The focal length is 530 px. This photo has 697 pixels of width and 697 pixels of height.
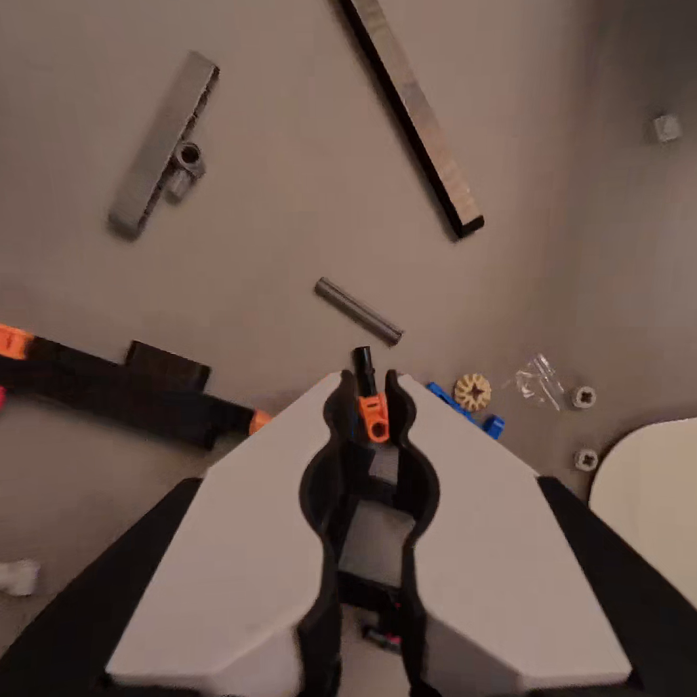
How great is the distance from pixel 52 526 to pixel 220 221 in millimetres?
104

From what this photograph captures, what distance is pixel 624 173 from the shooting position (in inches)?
7.51

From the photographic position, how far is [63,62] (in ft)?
0.552

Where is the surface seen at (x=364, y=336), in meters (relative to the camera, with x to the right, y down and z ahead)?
(0.006, -0.002, 0.174)

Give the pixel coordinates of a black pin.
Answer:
[362, 362]

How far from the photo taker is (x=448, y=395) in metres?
0.172

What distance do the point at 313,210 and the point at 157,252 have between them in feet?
0.161

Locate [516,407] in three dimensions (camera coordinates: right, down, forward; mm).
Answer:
(58, 22, 179)

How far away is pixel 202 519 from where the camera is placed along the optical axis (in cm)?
8.3

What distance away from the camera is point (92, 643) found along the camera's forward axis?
63 millimetres

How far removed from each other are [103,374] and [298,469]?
0.085 m

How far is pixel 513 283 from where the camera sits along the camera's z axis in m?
0.182

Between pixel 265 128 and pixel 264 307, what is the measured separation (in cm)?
5.4

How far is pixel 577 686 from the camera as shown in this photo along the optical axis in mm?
56

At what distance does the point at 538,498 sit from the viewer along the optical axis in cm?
8.6
